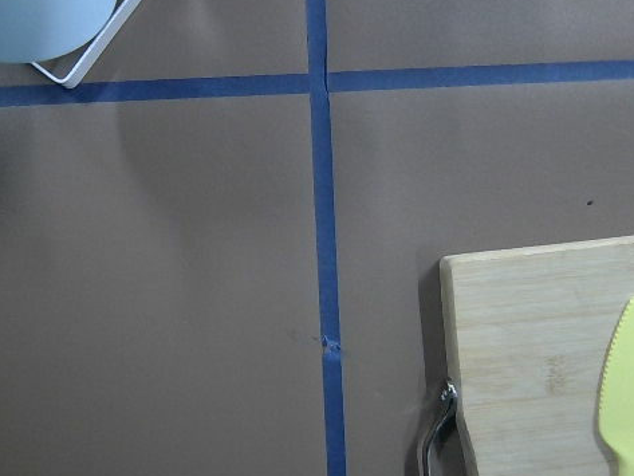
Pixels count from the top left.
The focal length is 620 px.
The camera is separated from the spot at pixel (607, 473) by 310 millimeters.
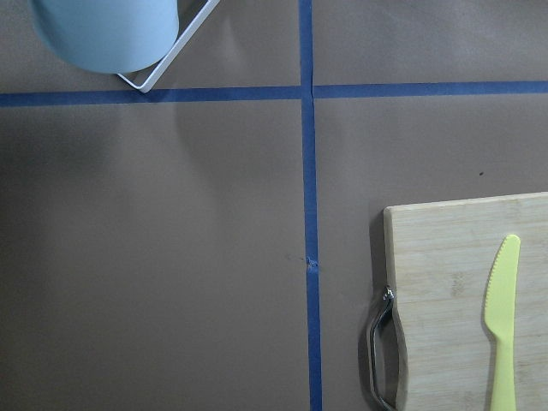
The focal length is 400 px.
The camera is separated from the spot at pixel (449, 142) by 306 millimeters.
